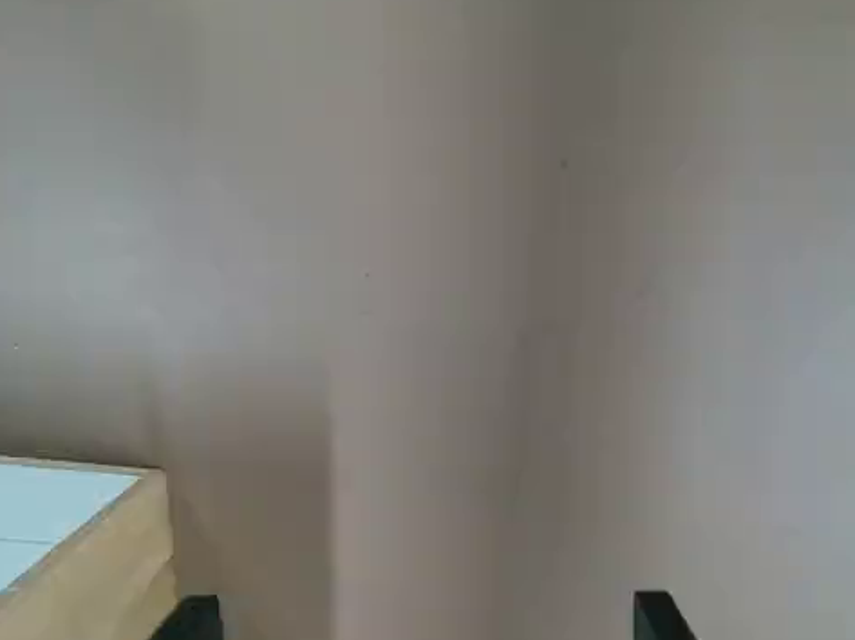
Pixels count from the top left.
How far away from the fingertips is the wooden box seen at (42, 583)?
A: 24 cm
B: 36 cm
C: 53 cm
B
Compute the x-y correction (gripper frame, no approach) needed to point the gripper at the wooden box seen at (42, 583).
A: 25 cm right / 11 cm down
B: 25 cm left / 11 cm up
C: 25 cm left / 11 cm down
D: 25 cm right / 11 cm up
C
